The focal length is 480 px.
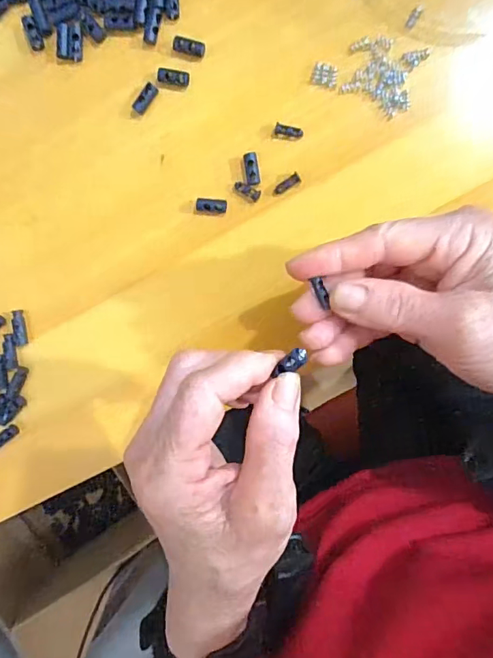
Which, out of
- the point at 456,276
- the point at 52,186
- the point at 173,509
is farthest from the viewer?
the point at 52,186

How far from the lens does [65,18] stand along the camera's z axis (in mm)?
290

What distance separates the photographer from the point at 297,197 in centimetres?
28.9

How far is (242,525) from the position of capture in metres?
0.192

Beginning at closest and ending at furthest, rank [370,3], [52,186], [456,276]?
[456,276] < [370,3] < [52,186]

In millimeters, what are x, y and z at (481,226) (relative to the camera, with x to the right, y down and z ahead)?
(101, -44, 206)

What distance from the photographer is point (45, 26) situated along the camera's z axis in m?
0.293

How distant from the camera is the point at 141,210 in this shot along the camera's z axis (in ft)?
1.005

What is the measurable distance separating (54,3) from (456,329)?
11.67 inches

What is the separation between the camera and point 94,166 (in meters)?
0.306

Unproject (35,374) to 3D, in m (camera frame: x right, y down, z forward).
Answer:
(-0.142, 0.031, 0.322)

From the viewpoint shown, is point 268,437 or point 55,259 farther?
point 55,259

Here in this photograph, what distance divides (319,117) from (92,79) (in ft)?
0.467

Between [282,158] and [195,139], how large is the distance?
0.179ft

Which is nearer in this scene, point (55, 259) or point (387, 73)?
point (387, 73)

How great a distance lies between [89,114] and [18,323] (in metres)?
0.141

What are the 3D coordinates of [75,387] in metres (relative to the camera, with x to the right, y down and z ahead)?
(-0.114, 0.039, 0.322)

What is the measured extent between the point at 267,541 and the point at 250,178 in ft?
0.661

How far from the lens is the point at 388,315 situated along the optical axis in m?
0.213

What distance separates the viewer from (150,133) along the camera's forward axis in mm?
296

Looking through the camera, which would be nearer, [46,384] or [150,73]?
[150,73]

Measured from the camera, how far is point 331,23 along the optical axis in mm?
278

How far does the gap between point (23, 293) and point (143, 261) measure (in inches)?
3.39
